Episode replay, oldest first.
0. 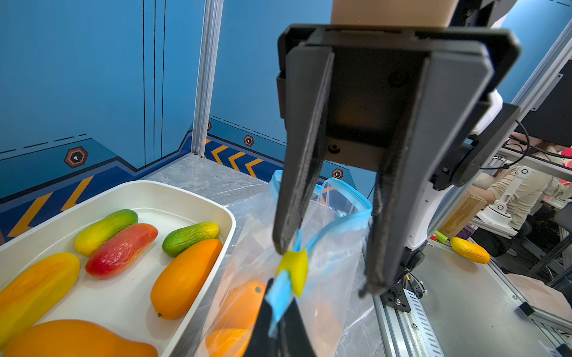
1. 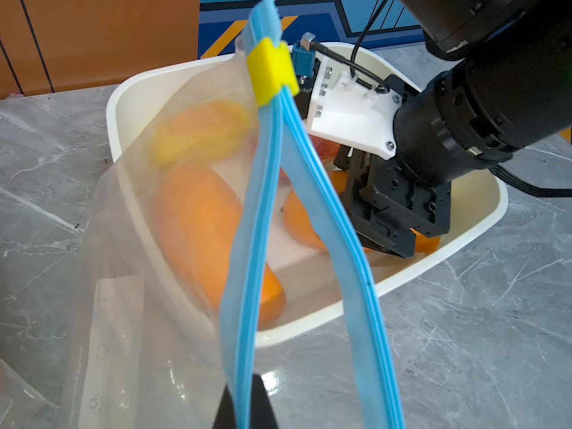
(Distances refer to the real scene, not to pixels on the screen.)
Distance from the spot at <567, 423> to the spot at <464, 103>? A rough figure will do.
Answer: Best guess: 0.30 m.
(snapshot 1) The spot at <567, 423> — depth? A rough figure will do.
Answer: Roughly 0.33 m from the viewpoint.
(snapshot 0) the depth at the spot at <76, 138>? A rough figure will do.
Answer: 0.43 m or so.
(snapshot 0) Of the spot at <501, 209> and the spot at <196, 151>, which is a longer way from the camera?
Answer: Farther: the spot at <501, 209>
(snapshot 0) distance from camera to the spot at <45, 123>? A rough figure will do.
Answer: Close to 0.37 m.
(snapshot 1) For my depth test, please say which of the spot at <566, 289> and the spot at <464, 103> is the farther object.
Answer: My answer is the spot at <566, 289>.
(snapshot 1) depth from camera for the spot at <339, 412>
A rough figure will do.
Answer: The depth is 0.28 m.
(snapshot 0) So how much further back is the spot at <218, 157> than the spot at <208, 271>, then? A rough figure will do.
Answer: Just about 0.54 m.
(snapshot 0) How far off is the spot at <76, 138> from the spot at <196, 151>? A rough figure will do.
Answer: About 0.46 m apart.
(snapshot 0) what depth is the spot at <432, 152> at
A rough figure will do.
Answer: 0.07 m or so.
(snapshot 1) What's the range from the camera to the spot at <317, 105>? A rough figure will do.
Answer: Estimated at 0.21 m.
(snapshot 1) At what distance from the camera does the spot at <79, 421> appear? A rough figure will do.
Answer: 0.22 m or so.
